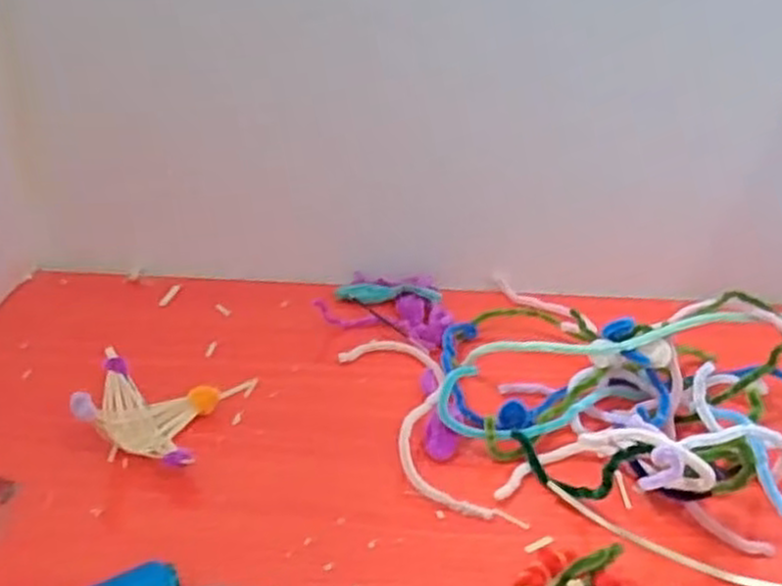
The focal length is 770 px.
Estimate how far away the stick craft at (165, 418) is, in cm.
53.9
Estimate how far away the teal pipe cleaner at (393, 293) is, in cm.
67.5
